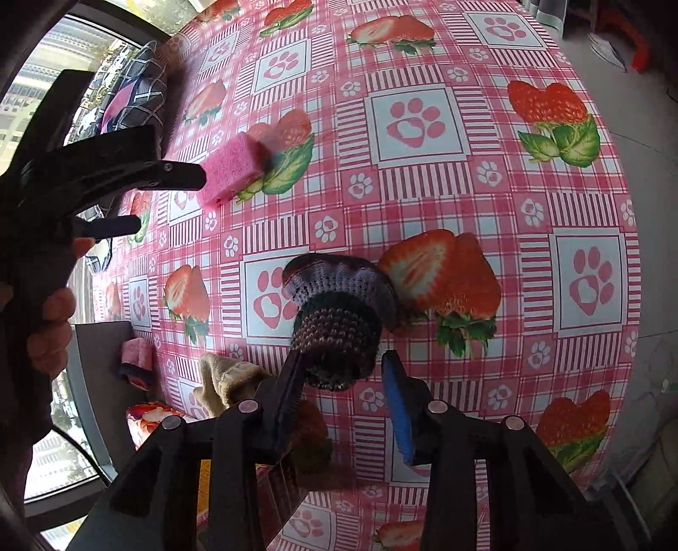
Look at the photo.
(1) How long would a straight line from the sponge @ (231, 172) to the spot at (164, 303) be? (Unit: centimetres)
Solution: 16.5 cm
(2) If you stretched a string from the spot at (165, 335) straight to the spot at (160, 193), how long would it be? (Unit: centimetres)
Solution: 17.4 cm
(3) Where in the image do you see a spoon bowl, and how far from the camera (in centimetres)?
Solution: No spoon bowl in this image
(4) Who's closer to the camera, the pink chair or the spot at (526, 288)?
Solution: Not found
